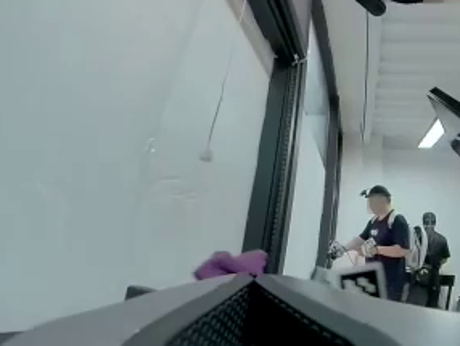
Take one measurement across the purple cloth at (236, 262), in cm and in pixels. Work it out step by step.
Physical size ≈ 8.7 cm
Edges: (200, 266), (266, 260)
Size in pixels = √((266 − 200)² + (266 − 260)²) = 66 px
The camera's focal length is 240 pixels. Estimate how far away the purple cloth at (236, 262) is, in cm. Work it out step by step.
Depth = focal length × physical size ÷ size in pixels = 240 × 8.7 ÷ 66 = 31.6 cm
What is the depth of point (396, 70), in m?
2.680
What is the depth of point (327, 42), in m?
2.336
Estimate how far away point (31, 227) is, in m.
0.188
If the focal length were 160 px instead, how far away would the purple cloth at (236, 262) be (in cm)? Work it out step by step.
Depth = focal length × physical size ÷ size in pixels = 160 × 8.7 ÷ 66 = 21.1 cm
